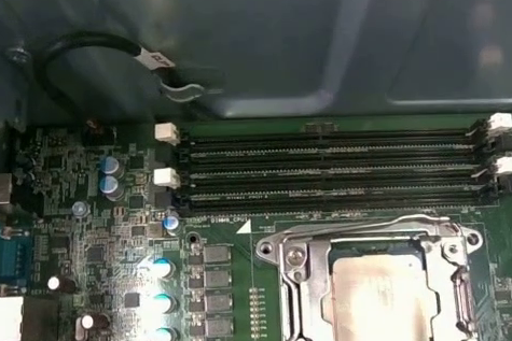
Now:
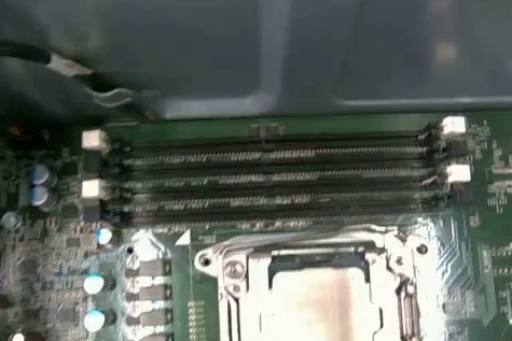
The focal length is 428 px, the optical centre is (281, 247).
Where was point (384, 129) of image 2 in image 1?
[432, 128]
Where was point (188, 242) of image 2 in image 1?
[248, 231]
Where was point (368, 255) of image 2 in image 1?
[423, 243]
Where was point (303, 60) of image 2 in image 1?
[368, 56]
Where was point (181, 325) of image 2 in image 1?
[243, 311]
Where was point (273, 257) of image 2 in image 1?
[332, 245]
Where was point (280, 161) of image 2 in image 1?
[337, 156]
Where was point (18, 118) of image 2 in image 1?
[92, 114]
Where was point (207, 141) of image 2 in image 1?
[267, 137]
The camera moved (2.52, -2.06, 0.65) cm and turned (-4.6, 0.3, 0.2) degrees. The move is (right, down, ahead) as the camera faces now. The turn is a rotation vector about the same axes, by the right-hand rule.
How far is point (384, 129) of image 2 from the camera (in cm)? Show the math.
Same point in image 1: (432, 128)
Lens distortion: small
Without the rotation = (432, 128) rotated by (4.6, -0.3, -0.2) degrees = (433, 90)
Parallax in x = 433 - 384 = 49 px
Pixels from centre = 433 - 281 = 152 px
Depth = (focal length * move right - pixels from centre * move ahead) / parallax = (428 * 2.52 - 152 * 0.65) / 49 = (1078.56 - 98.8) / 49 = 979.76 / 49 = 20.0 cm
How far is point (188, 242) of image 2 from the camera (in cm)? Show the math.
Same point in image 1: (248, 231)
Lens distortion: small
Without the rotation = (248, 231) rotated by (4.6, -0.3, -0.2) degrees = (245, 197)
Parallax in x = 245 - 188 = 57 px
Pixels from centre = 245 - 281 = -36 px
Depth = (focal length * move right - pixels from centre * move ahead) / parallax = (428 * 2.52 - (-36) * 0.65) / 57 = (1078.56 - (-23.4)) / 57 = 1101.96 / 57 = 19.3 cm
